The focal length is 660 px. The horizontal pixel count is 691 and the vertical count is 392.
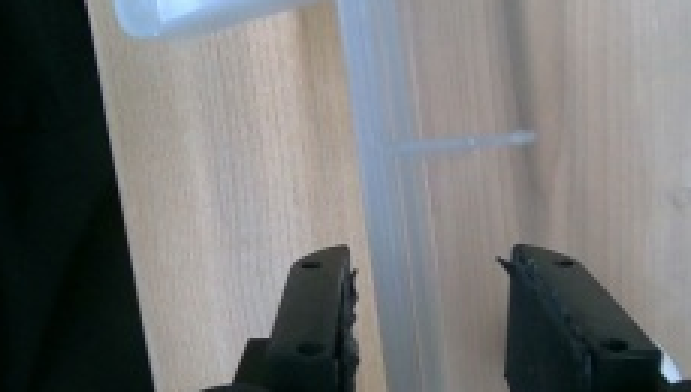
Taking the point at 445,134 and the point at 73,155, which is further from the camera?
the point at 73,155

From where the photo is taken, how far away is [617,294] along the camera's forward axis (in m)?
0.18

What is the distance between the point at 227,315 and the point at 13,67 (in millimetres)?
125

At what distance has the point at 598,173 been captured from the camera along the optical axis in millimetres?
175

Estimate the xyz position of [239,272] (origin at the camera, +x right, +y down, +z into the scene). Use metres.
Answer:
(-0.030, 0.023, 0.191)

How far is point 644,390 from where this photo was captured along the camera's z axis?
0.06 m

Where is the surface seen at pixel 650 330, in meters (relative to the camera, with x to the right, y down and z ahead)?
(0.085, 0.037, 0.176)

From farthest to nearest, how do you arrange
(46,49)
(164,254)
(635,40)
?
(46,49) > (164,254) > (635,40)

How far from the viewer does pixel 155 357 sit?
0.20 metres

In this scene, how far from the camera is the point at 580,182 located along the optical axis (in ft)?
0.58

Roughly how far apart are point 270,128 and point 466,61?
0.06 metres

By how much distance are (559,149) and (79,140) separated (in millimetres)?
175

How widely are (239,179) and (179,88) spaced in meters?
0.03

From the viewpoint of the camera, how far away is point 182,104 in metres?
0.19

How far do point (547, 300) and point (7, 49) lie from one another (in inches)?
8.89

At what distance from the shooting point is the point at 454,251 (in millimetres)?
182

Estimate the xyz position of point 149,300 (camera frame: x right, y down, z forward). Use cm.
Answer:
(-5.8, 3.1, 19.4)

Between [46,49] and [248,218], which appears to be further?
[46,49]

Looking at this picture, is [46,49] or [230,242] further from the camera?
[46,49]

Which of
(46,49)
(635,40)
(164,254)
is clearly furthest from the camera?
(46,49)

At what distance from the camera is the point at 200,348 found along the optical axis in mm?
194

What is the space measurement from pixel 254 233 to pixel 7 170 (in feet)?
0.36

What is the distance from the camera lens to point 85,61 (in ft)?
0.82
